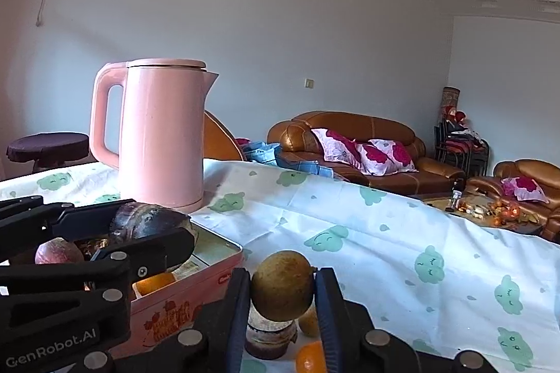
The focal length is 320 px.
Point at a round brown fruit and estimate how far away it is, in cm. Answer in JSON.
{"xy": [283, 278], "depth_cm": 11.5}
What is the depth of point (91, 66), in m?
1.966
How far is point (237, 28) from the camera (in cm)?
246.8
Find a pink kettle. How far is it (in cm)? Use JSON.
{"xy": [157, 160], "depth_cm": 42.7}
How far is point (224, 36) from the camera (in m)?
2.442
